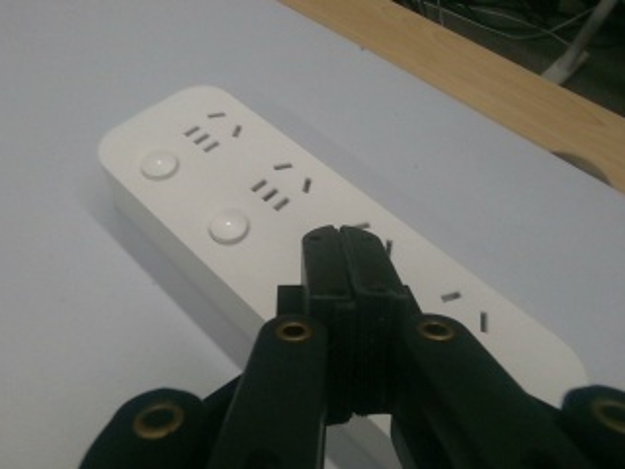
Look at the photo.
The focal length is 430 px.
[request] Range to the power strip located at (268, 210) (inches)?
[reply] The power strip located at (268, 210) appears at a camera distance of 6.4 in.
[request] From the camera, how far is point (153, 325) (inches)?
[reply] Along the camera's viewing axis, point (153, 325) is 6.6 in out.
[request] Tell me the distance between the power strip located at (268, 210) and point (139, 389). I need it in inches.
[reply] Going straight from the power strip located at (268, 210) to point (139, 389) covers 3.2 in.
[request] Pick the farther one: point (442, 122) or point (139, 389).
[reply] Seen from the camera, of point (442, 122) and point (139, 389) the further one is point (442, 122).
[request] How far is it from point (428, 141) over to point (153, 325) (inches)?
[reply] A string stretched from point (428, 141) to point (153, 325) would measure 6.8 in.
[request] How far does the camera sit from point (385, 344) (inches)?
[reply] The estimated depth of point (385, 344) from the camera is 3.0 in.
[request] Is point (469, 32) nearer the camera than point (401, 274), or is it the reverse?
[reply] Looking at point (469, 32) and point (401, 274), what sits nearer the lens is point (401, 274).
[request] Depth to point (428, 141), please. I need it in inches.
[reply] The camera is separated from point (428, 141) by 9.4 in.
